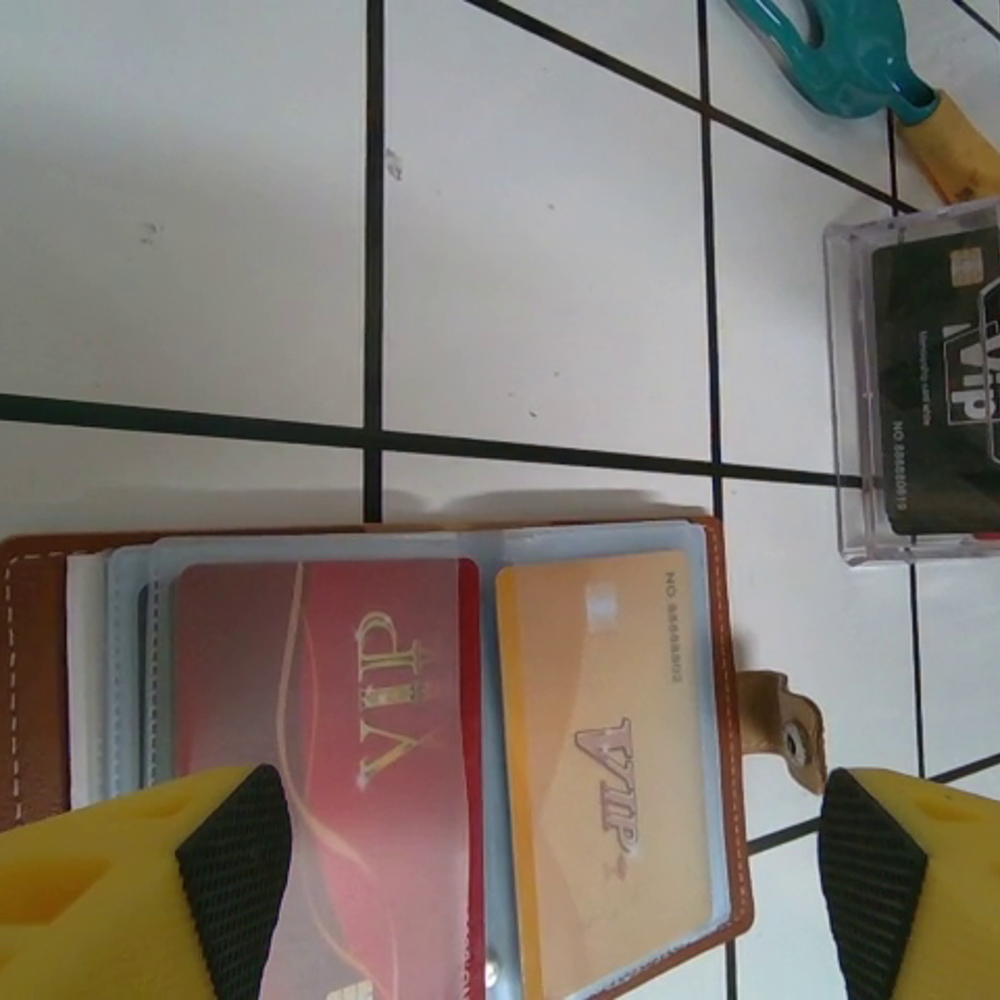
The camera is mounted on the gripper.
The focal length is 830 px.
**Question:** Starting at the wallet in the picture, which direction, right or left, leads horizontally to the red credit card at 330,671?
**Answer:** Left

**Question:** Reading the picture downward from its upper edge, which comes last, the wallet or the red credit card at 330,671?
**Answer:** The wallet

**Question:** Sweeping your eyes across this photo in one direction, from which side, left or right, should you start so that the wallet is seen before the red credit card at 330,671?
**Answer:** Right

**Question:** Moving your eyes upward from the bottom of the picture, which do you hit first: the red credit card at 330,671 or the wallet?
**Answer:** The wallet

